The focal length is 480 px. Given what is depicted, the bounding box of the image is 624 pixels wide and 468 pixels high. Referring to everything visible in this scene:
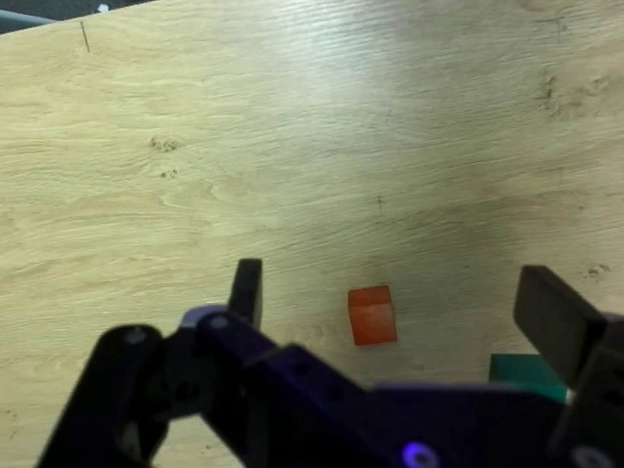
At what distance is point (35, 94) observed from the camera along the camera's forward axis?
427 mm

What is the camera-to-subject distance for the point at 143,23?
402mm

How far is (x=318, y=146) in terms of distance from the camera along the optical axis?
0.423m

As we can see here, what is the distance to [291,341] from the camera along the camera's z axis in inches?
18.87

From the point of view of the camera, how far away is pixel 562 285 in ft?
0.464

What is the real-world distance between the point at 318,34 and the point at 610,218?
0.294 m

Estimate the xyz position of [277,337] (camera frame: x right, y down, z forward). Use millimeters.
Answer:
(-35, 104, 479)

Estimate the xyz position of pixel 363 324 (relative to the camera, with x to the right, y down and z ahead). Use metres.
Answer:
(0.046, 0.082, 0.434)

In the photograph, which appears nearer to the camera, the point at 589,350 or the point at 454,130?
the point at 589,350

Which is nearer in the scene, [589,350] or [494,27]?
[589,350]

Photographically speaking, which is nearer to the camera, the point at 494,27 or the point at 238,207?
the point at 494,27

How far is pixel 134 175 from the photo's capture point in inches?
17.43

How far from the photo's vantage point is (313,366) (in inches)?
3.65

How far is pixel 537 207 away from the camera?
425mm

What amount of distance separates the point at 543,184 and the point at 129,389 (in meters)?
0.410

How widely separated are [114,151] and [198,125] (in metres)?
0.086

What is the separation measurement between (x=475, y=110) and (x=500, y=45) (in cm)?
5.2

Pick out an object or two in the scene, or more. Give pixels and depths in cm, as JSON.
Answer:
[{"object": "table", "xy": [261, 162], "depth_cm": 43.1}]
